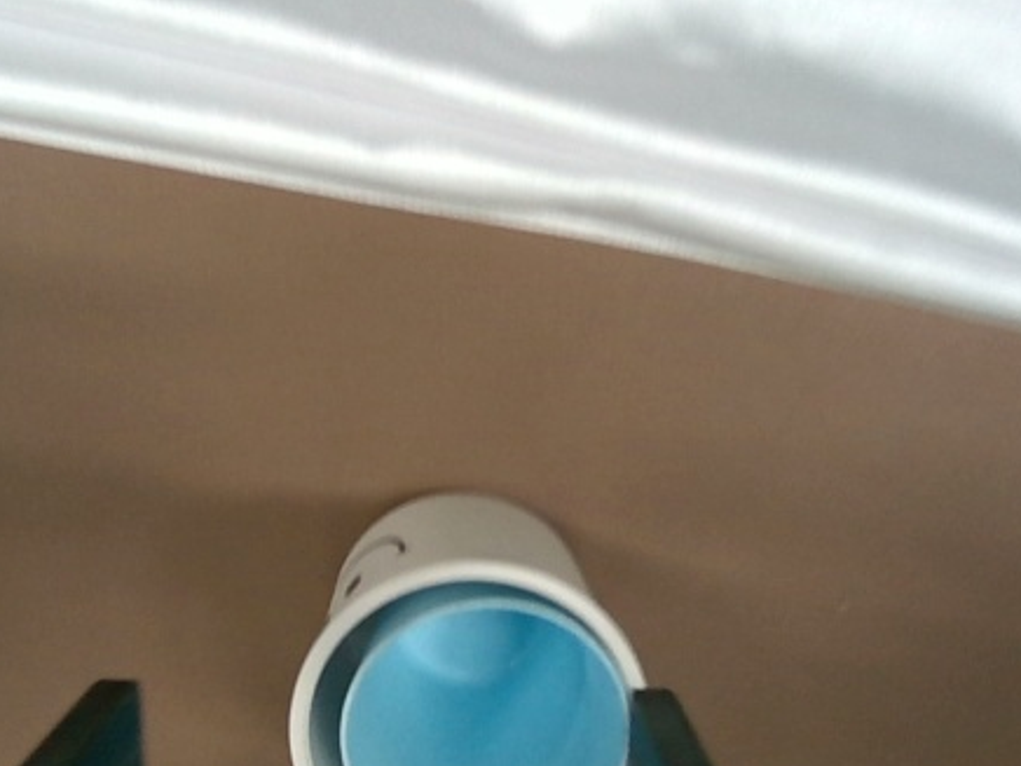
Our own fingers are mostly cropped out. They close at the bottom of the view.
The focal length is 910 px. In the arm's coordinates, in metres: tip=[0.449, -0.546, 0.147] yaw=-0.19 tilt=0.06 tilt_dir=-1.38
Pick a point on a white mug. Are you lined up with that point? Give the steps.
White mug: at (448, 561)
Going straight down, the gripper lands at: (397, 586)
Gap right in the picture ≈ 0.013 m
Gap up in the picture ≈ 0.008 m
Picture right, in the arm's axes = (cos(yaw), sin(yaw)) = (cos(-0.19), sin(-0.19)) = (0.982, -0.189)
Picture up, in the arm's axes = (-sin(yaw), cos(yaw)) = (0.189, 0.982)
Move = gap right × picture right + gap up × picture up = 0.013 × (0.982, -0.189) + 0.008 × (0.189, 0.982) = (0.014, 0.005) m
Target = tip + move = (0.449, -0.546) + (0.014, 0.005) = (0.463, -0.541) m
Length of the move = √(0.014² + 0.005²) = 0.015 m
Lined up (within 0.02 m)? 0.015 < 0.02, so yes
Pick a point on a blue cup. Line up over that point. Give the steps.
Blue cup: at (483, 739)
Going straight down, the gripper lands at: (397, 586)
Gap right in the picture ≈ 0.024 m
Gap up in the picture ≈ -0.069 m
Picture right, in the arm's axes = (cos(yaw), sin(yaw)) = (cos(-0.19), sin(-0.19)) = (0.982, -0.189)
Picture up, in the arm's axes = (-sin(yaw), cos(yaw)) = (0.189, 0.982)
Move = gap right × picture right + gap up × picture up = 0.024 × (0.982, -0.189) + (-0.069) × (0.189, 0.982) = (0.011, -0.072) m
Target = tip + move = (0.449, -0.546) + (0.011, -0.072) = (0.460, -0.618) m
Length of the move = √(0.011² + (-0.072)²) = 0.073 m
Already lined up (within 0.02 m)? 0.073 ≥ 0.02, so no
